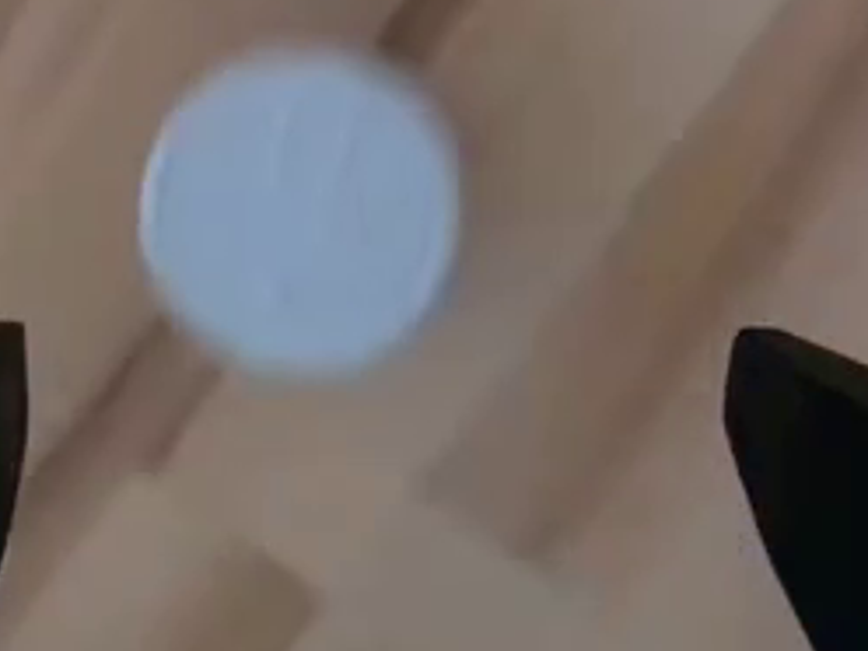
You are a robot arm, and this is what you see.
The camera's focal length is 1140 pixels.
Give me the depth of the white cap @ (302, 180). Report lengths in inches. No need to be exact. 5 in.
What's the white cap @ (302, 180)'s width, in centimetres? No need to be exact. About 4 cm, judging by the image.
